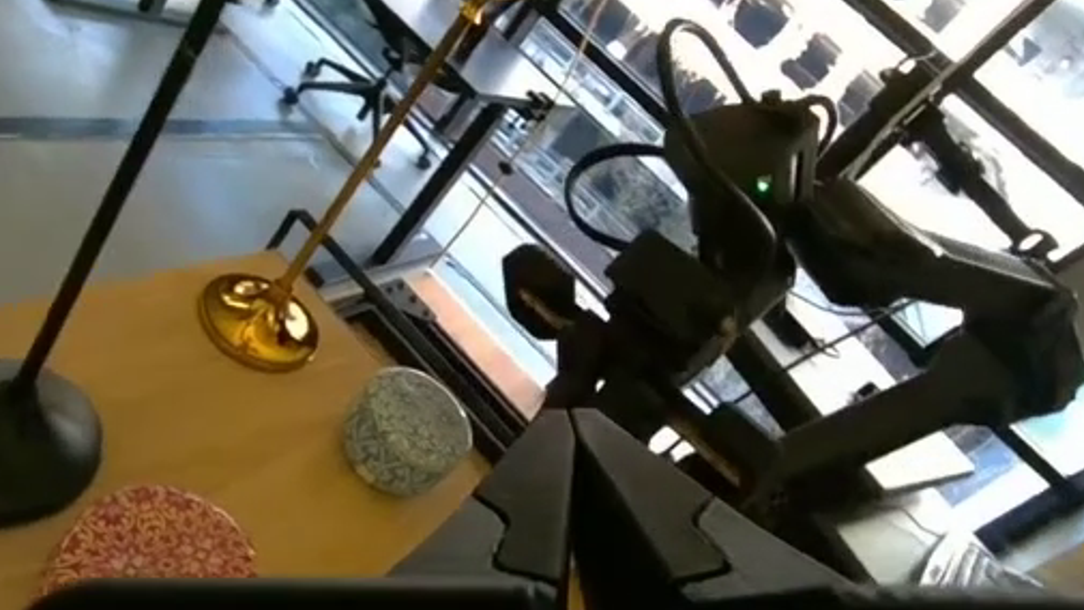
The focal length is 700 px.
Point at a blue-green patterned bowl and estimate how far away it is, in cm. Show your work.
Pixel: (404, 422)
Edge pixels: (361, 474), (446, 389)
Apparent size = sqrt((446 - 361)^2 + (474 - 389)^2) = 120 px
Physical size ≈ 6.3 cm
Depth = focal length * physical size / apparent size = 700 * 6.3 / 120 = 36.8 cm
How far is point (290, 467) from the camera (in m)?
0.321
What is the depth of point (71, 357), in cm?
28.8
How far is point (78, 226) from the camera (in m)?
1.667
